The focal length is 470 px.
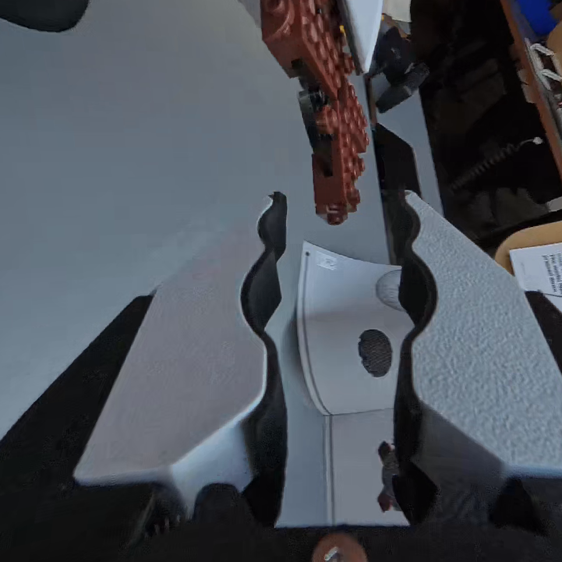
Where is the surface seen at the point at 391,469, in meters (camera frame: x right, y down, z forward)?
(0.093, 0.152, 0.391)

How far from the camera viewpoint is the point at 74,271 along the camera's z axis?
1.063ft

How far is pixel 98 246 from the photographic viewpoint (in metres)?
0.34

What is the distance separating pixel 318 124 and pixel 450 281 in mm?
63

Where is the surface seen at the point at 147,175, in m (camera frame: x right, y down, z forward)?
(-0.102, -0.085, 0.381)

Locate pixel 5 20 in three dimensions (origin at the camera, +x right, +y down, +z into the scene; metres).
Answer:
(-0.188, -0.183, 0.340)

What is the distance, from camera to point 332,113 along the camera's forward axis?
13.0cm

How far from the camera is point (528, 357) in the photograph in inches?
2.98

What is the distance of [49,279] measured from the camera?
31.3 cm

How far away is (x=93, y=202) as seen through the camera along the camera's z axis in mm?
345

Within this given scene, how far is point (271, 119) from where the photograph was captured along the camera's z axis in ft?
1.65

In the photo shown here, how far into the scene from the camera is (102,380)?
8.3 centimetres

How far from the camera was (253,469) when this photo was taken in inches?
3.05
